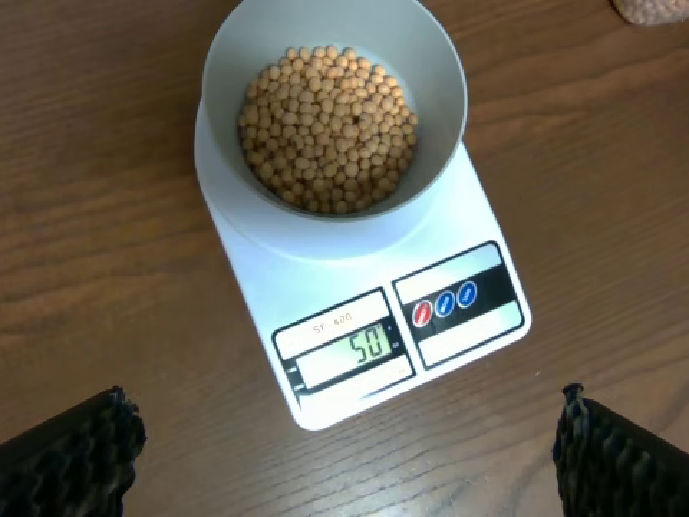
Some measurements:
[request] Check whether the bowl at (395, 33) sits less than 8 centimetres away from the jaw tips.
[reply] No
[request] What is the separation between the fingertips and the white scale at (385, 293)?
[reply] Approx. 17.1 centimetres
